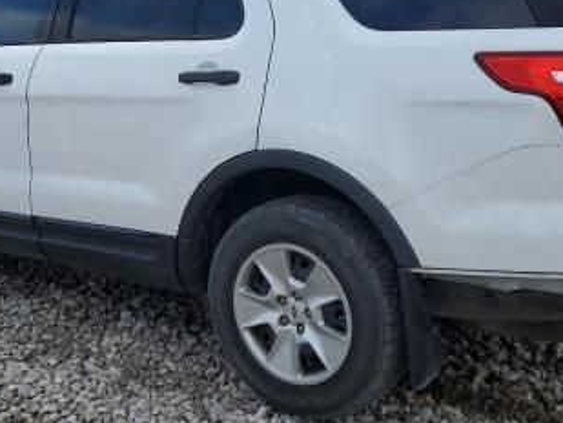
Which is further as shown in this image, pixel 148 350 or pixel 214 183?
pixel 148 350

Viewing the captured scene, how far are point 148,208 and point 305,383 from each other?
3.07 feet

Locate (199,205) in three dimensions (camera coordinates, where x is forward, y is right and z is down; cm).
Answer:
(342, -32, -3)

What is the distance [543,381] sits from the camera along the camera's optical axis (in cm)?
369

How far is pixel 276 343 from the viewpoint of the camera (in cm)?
334

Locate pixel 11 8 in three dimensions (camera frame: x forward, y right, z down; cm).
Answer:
(413, -128, -96)

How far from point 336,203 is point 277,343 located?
577mm

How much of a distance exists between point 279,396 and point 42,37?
1.92m

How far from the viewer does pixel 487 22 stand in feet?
9.19

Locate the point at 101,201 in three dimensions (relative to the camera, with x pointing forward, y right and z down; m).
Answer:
(3.72, -0.76, -0.04)

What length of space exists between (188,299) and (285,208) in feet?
5.17

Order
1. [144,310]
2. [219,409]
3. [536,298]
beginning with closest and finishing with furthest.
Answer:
[536,298]
[219,409]
[144,310]

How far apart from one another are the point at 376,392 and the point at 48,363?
157 cm

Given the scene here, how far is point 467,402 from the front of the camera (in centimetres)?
355

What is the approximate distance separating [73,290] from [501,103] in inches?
111

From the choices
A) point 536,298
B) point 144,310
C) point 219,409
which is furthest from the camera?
point 144,310

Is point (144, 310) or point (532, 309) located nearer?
point (532, 309)

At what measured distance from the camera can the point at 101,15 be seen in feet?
12.4

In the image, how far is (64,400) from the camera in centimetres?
360

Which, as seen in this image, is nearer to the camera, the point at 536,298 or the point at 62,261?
the point at 536,298

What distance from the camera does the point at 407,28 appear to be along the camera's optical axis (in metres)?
2.93

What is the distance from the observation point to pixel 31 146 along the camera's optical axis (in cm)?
395

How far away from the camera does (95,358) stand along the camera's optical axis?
157 inches
